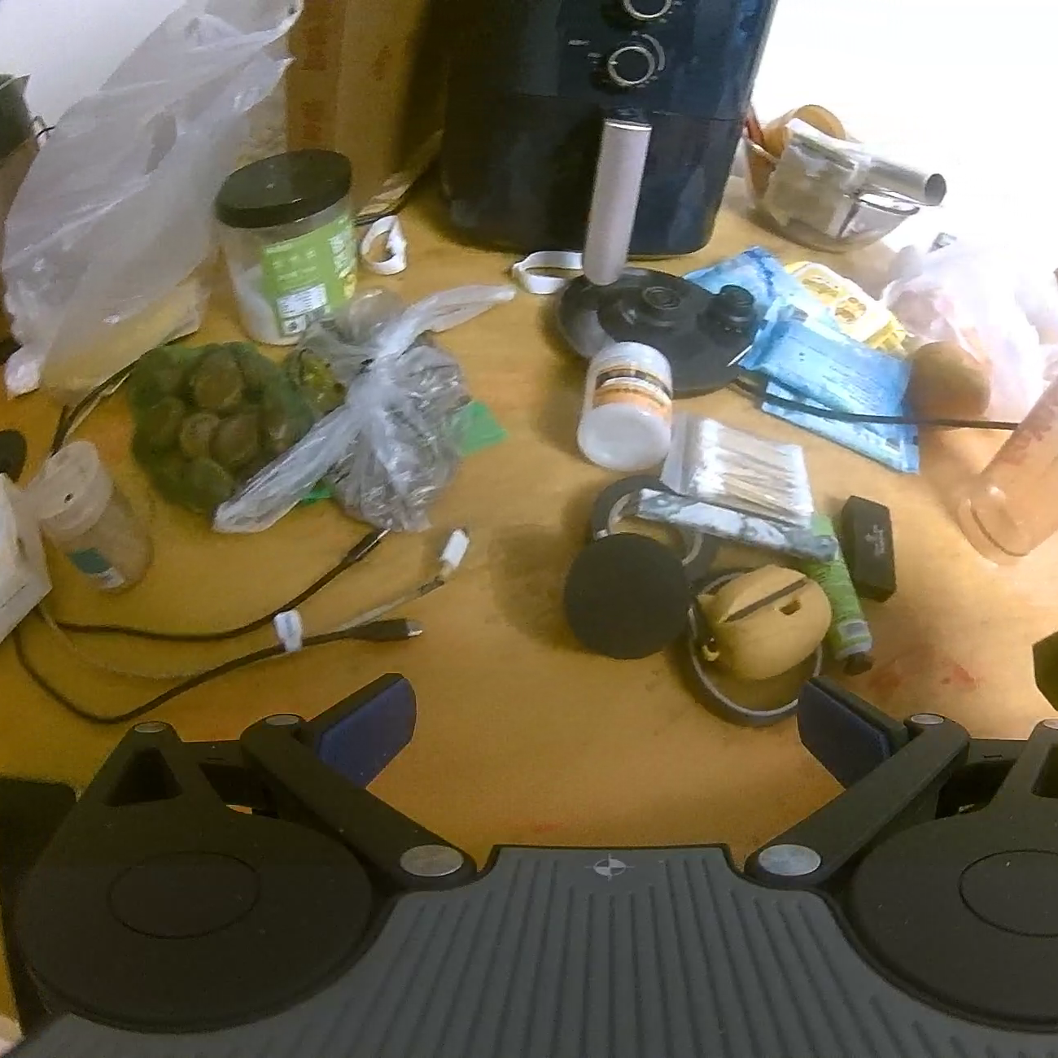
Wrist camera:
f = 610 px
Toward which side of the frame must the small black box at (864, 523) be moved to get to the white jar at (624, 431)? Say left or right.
Left.
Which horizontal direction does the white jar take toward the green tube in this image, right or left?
Right.
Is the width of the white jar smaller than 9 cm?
Yes.
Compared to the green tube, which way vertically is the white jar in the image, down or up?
Up.
